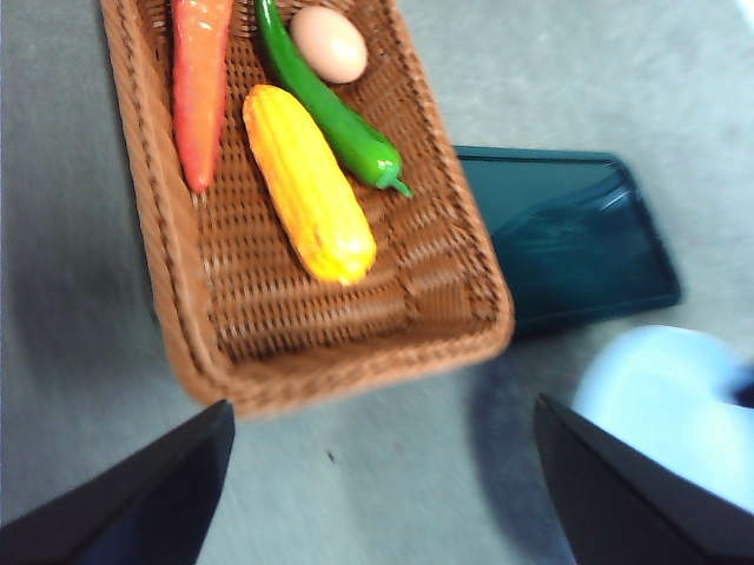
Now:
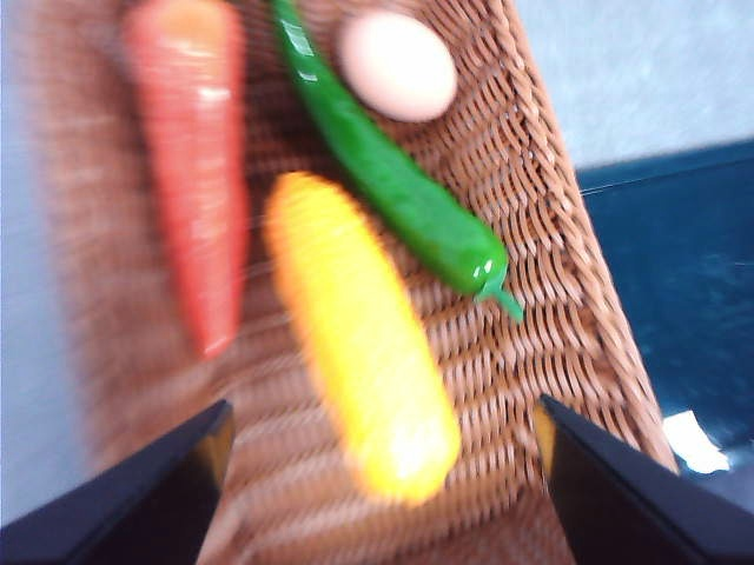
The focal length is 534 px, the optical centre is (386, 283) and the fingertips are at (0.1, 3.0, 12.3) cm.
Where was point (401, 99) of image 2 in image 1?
[333, 63]
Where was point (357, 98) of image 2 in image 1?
[305, 61]
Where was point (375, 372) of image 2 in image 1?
[324, 192]
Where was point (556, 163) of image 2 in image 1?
[429, 105]
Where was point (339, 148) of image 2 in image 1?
[294, 84]
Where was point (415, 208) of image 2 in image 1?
[341, 125]
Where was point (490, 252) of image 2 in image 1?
[390, 155]
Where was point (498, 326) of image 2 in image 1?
[392, 217]
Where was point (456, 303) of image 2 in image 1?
[365, 202]
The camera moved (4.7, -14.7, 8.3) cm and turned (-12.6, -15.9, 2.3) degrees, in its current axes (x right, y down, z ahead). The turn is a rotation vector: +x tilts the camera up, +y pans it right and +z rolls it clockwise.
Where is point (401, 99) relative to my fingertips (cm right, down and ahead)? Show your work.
Same point in image 1: (333, 63)
Lens distortion: small
Without the rotation = (333, 63) rotated by (12.6, 15.9, -2.3) degrees = (473, -95)
Disparity in y = -95 - 99 = -194 px
Pixels from centre = -95 - 283 = -378 px
Depth = (focal length * move down - pixels from centre * move ahead) / disparity = (534 * (-14.7) - (-378) * 8.3) / (-194) = (-7849.8 - (-3137.4)) / (-194) = -4712.4 / (-194) = 24.3 cm
Right of the camera = (x - centre x) * depth / focal length = (401 - 386) * 24.3 / 534 = 0.7 cm
Down from the camera = (y - centre y) * depth / focal length = (99 - 283) * 24.3 / 534 = -8.4 cm
From the fingertips = (right, down, depth) - fingertips = (0.7, -8.4, 24.3) - (0.1, 3.0, 12.3) = (0.6, -11.4, 12.0) cm
If I closed now, would that point be between the fingertips? no
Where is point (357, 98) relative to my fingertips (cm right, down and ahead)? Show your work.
Same point in image 1: (305, 61)
Lens distortion: small
Without the rotation = (305, 61) rotated by (12.6, 15.9, -2.3) degrees = (441, -91)
Disparity in y = -91 - 98 = -189 px
Pixels from centre = -91 - 283 = -374 px
Depth = (focal length * move down - pixels from centre * move ahead) / disparity = (534 * (-14.7) - (-374) * 8.3) / (-189) = (-7849.8 - (-3104.2)) / (-189) = -4745.6 / (-189) = 25.1 cm
Right of the camera = (x - centre x) * depth / focal length = (357 - 386) * 25.1 / 534 = -1.4 cm
Down from the camera = (y - centre y) * depth / focal length = (98 - 283) * 25.1 / 534 = -8.7 cm
From the fingertips = (right, down, depth) - fingertips = (-1.4, -8.7, 25.1) - (0.1, 3.0, 12.3) = (-1.5, -11.7, 12.8) cm
If I closed now, would that point be between the fingertips? no
